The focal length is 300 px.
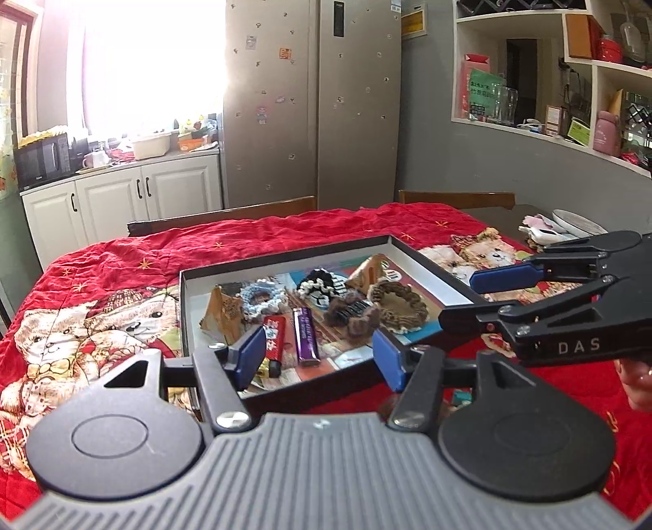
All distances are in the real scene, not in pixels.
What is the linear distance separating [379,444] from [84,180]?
192.6 centimetres

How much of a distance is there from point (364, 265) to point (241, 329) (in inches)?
6.59

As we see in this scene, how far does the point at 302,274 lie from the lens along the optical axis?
421 mm

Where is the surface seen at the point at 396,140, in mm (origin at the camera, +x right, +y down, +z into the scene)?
(397, -643, 1528)

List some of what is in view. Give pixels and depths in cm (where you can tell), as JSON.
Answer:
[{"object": "red lighter", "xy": [275, 341], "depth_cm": 28.9}, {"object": "red bear-print quilt", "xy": [122, 261], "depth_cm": 44.4}, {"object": "fridge", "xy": [310, 102], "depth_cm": 128.9}, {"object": "blue scrunchie", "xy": [261, 298]}, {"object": "purple lighter", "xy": [306, 336], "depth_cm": 29.6}, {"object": "black-and-white scrunchie", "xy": [320, 285], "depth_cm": 33.4}]

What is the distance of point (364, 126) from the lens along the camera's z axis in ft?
4.709

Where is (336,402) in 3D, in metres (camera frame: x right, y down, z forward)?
(0.012, 0.126, 0.246)

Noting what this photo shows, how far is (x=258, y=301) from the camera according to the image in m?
0.360

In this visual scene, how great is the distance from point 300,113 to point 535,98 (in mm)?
1808

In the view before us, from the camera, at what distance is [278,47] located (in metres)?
1.113

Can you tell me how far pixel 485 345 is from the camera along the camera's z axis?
30.3 centimetres

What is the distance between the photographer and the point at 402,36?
1340 mm

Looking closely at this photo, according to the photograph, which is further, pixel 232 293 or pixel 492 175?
pixel 492 175

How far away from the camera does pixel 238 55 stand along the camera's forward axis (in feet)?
3.512

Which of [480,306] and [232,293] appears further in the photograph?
[232,293]

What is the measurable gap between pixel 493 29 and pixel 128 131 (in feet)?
7.432

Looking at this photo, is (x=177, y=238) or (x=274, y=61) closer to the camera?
(x=177, y=238)

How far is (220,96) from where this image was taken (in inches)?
44.63
